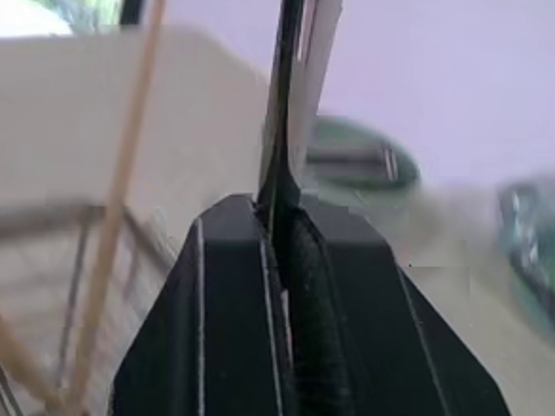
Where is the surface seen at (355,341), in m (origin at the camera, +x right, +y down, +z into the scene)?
(0.007, 0.012, 0.068)

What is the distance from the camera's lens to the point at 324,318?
0.235 feet

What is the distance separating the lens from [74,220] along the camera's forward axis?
0.275 m

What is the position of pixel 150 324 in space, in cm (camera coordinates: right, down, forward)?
(-1.2, 1.1, 7.0)

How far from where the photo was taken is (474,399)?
0.219ft

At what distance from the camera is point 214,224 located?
79 mm

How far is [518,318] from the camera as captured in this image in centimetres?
56.3

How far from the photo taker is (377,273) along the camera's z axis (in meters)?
0.075

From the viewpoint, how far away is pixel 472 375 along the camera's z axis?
0.068m

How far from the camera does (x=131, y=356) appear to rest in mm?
68

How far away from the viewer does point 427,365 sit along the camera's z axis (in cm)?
6.8
